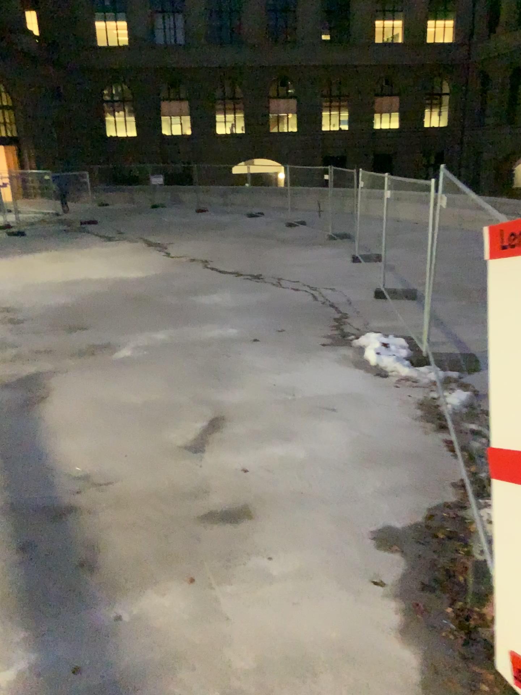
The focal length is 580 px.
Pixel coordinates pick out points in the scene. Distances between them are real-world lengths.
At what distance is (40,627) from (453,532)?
2533mm

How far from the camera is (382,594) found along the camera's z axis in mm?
3258

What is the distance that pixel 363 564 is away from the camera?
3488mm

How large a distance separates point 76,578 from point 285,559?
1.25m

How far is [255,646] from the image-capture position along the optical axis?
2963 millimetres

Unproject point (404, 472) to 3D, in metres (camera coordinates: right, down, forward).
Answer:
(1.10, 1.01, 4.40)

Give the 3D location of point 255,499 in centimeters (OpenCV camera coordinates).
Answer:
(-3, 114, 414)

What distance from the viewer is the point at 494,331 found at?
8.65ft

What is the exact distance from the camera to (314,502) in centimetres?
409

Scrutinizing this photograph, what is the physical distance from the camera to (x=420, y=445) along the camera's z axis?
477cm

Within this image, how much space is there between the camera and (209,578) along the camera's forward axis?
3.42 m

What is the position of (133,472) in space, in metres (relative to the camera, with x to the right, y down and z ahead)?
(-0.98, 1.03, 4.49)

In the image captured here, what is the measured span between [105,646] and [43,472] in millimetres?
1863

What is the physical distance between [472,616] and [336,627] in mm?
722

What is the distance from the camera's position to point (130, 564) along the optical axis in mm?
3535

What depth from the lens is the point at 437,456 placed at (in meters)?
4.61
